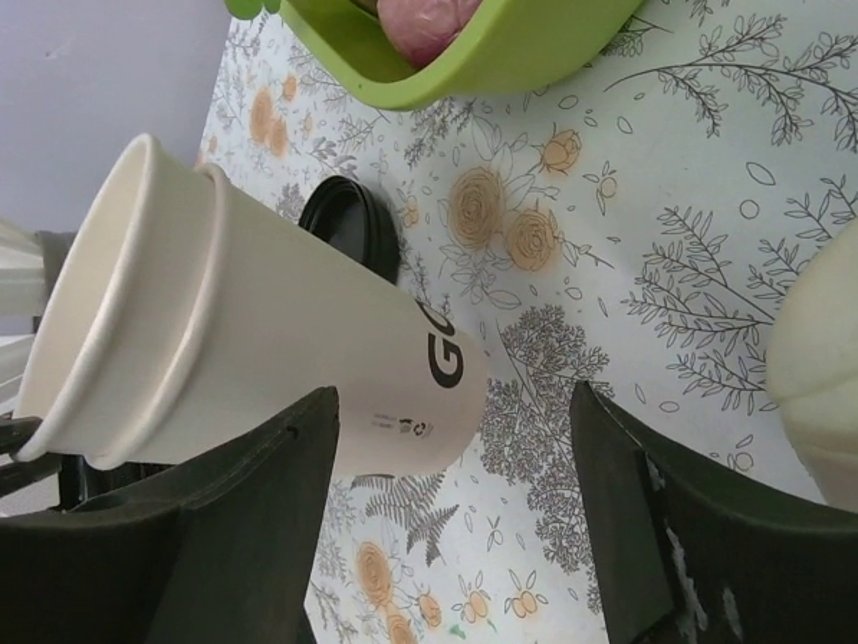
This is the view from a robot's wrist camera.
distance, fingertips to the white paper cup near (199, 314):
6.6 cm
